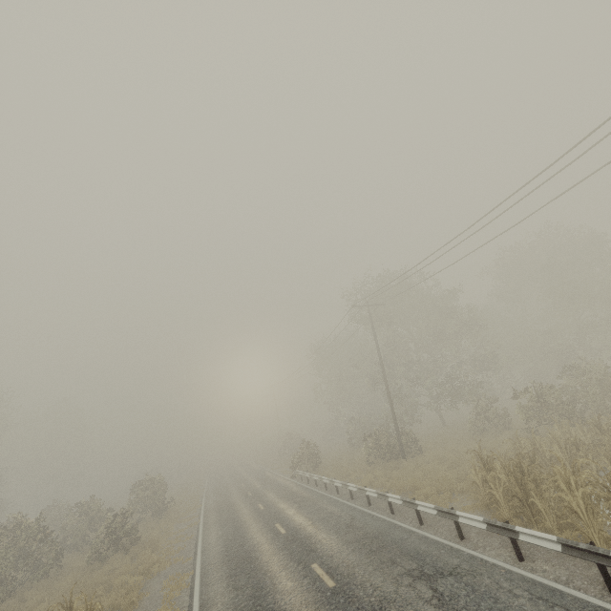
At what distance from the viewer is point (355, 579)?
832cm

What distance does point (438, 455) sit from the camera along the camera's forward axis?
1950cm

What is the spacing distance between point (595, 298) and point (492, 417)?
15.4 m

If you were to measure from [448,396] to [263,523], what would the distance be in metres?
19.1

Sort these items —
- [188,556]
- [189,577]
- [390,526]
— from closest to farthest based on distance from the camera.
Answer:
[390,526], [189,577], [188,556]

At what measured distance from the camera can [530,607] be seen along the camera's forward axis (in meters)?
5.89

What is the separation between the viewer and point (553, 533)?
815 centimetres

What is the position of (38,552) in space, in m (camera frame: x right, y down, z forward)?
(-14.29, 13.22, 16.36)

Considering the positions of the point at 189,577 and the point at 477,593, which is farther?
the point at 189,577

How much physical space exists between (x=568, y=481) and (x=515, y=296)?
30732mm

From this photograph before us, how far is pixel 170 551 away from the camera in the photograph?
16.2m

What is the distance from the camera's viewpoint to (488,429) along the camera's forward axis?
78.5 ft

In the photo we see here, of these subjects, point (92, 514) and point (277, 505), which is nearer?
point (277, 505)

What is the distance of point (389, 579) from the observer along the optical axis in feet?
25.9

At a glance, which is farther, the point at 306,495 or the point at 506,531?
the point at 306,495

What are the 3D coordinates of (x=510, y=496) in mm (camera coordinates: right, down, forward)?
(6499, 6075, 9695)

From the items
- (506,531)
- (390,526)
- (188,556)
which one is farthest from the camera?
(188,556)

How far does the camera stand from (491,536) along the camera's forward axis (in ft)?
30.2

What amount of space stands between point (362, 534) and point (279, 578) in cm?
334

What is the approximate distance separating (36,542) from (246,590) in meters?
15.6

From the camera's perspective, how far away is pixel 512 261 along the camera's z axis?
33656 millimetres
